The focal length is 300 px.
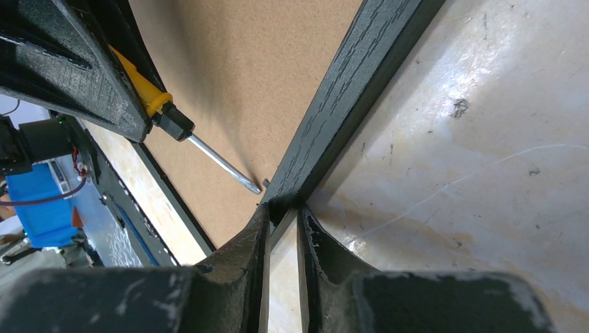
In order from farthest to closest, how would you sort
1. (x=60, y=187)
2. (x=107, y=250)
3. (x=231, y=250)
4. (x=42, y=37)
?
(x=60, y=187), (x=107, y=250), (x=42, y=37), (x=231, y=250)

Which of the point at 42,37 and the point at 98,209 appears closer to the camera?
the point at 42,37

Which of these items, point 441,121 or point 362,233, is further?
point 362,233

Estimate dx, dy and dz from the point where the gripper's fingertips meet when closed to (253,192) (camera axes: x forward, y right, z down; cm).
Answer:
(1.6, -1.8, -0.7)

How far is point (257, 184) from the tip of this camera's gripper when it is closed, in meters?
0.025

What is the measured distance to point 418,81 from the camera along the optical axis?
9.3 cm

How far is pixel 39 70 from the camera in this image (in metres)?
0.128

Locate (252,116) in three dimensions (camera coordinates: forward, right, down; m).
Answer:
(0.146, -0.020, -0.025)

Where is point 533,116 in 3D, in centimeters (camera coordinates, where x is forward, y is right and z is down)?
(7.6, 6.1, -1.3)

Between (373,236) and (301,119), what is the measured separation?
58 mm

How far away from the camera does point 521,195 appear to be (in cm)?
8.4

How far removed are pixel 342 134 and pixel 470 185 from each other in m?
0.045

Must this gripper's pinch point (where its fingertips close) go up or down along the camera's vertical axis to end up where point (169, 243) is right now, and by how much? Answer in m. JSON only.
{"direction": "down", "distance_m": 0.066}

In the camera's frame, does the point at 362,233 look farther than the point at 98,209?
No

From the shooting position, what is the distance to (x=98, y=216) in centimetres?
60.0

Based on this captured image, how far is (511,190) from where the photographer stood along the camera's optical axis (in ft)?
0.279

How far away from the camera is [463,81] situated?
0.084 m

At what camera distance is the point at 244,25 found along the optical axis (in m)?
0.128

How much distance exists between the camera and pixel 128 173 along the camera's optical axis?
366 millimetres

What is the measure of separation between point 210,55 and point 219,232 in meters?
0.122

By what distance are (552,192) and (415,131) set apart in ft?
0.130

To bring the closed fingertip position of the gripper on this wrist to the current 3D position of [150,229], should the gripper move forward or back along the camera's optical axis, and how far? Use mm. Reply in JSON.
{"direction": "forward", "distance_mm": 228}

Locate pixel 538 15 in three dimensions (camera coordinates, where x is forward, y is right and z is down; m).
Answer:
(0.069, 0.057, -0.036)

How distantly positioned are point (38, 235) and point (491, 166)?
1140mm

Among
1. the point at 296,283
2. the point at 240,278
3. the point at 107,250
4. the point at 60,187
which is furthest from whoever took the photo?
the point at 60,187

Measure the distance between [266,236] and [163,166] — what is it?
18.4cm

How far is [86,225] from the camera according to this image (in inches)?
31.16
